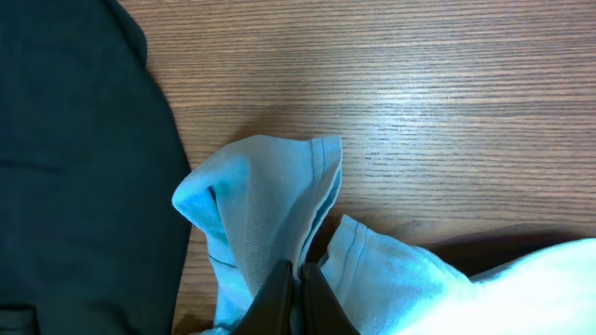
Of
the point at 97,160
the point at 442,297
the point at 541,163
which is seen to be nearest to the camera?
the point at 442,297

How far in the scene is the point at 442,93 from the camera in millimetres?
226

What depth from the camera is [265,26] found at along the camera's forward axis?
231mm

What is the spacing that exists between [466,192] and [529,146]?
5.6 cm

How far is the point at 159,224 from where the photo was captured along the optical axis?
0.824 feet

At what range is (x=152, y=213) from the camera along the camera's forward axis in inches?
9.84

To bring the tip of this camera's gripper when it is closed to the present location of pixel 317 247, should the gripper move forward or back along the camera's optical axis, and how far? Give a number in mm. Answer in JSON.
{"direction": "forward", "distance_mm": 149}

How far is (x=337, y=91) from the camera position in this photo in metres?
0.232

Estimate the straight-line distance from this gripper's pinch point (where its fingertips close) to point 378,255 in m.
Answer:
0.137

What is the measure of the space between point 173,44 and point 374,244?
0.219m

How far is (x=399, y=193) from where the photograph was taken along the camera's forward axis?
0.237m

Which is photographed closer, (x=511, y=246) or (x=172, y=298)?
(x=511, y=246)

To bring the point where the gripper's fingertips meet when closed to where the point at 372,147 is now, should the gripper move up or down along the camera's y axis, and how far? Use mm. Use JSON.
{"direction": "up", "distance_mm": 50}

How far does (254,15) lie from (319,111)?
0.089 metres

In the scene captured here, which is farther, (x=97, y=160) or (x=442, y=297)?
(x=97, y=160)

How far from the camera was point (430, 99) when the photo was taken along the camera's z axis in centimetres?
22.7

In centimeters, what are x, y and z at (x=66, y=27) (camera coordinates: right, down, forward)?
(-17.9, -10.9, 23.1)

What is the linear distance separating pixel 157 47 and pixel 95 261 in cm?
18.9

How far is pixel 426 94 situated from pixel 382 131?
0.043 meters

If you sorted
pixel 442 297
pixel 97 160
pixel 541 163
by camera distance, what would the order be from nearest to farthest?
1. pixel 442 297
2. pixel 541 163
3. pixel 97 160

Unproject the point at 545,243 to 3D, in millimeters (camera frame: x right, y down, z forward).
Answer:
(190, 58, 232)

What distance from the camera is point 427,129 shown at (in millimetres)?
230

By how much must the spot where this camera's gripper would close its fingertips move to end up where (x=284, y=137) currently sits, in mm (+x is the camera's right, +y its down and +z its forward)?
(-11, -58, 144)

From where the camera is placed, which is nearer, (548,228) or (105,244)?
(548,228)

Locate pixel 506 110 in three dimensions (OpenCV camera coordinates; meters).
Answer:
(0.154, -0.043, 0.223)

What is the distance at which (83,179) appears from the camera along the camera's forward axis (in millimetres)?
249

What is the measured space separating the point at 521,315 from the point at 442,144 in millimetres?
139
